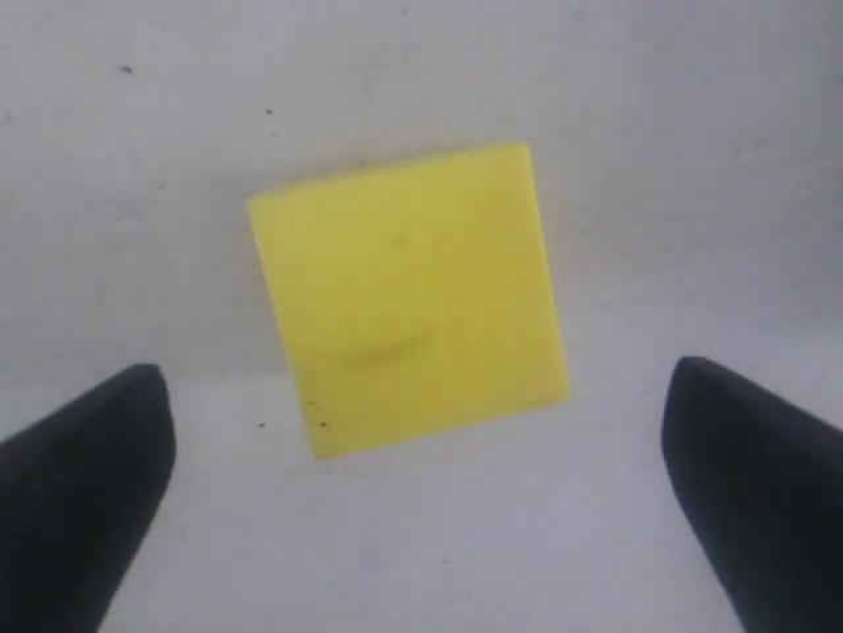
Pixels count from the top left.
Find the true width of the yellow cube located at 408,277. Give it in cm. No need to be exact. Reply in plain English. Answer: About 6 centimetres across.
how far away is the yellow cube located at 408,277 from the camera in this shot
Give it in cm. No need to be exact. Reply in plain English. Answer: The yellow cube located at 408,277 sits about 13 centimetres away.
